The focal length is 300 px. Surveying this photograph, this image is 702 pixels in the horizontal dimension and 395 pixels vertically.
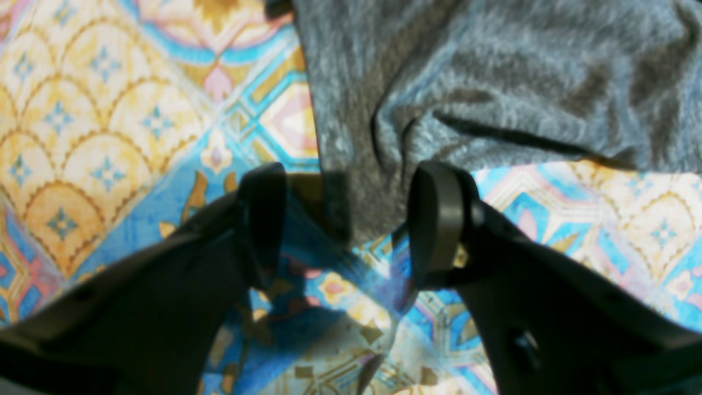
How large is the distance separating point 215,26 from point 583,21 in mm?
130

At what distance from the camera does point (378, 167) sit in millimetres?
115

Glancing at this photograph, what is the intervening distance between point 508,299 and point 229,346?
10.9 cm

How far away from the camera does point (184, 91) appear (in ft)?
0.368

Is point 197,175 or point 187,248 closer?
point 187,248

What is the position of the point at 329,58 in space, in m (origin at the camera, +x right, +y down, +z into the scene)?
(-0.010, -0.052, 0.108)

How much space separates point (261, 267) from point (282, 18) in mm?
89

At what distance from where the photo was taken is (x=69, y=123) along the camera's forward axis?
0.372ft

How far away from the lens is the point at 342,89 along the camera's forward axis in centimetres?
11.1

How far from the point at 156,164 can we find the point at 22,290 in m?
0.080

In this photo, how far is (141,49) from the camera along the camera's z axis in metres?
0.110

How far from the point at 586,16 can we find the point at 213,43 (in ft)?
0.430

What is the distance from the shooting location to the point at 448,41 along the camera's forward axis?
0.103 m

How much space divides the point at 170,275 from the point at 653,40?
163mm

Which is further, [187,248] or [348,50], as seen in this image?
[348,50]

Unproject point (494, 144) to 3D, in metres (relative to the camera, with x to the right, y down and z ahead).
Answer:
(0.052, -0.021, 0.113)

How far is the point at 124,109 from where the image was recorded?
0.370ft

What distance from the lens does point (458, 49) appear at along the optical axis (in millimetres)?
105

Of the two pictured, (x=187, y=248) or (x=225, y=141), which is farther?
(x=225, y=141)

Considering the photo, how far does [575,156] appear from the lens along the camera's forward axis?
4.41 inches

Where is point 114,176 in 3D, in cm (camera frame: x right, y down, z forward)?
(-9.4, -0.9, 11.6)
